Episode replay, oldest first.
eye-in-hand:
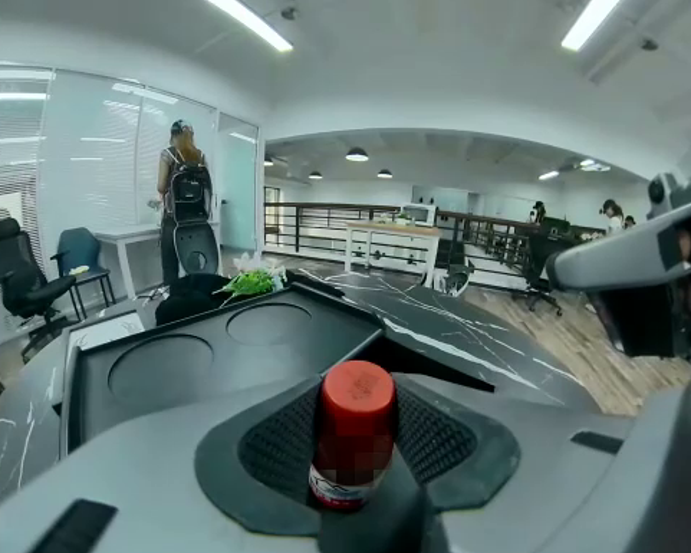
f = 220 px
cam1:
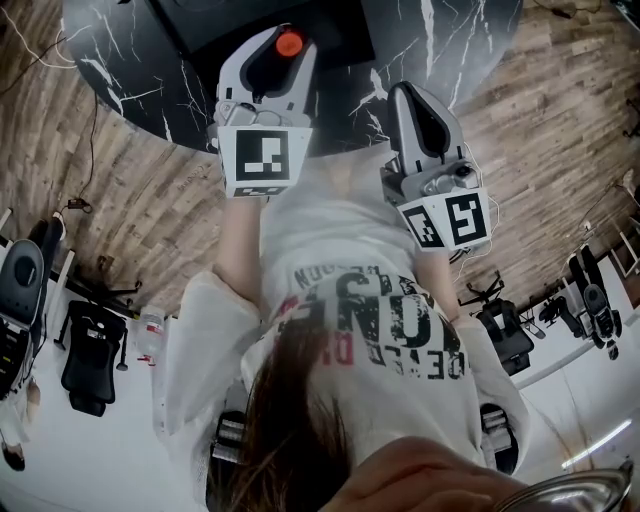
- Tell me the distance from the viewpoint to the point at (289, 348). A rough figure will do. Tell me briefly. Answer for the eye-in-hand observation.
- 17cm or so.
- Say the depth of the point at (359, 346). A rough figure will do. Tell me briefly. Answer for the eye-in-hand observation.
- Roughly 18cm.
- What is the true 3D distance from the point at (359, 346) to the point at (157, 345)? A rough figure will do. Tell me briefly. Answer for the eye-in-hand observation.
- They're about 17cm apart.
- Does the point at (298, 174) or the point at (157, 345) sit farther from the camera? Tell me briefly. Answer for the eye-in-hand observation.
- The farther one is the point at (298, 174).
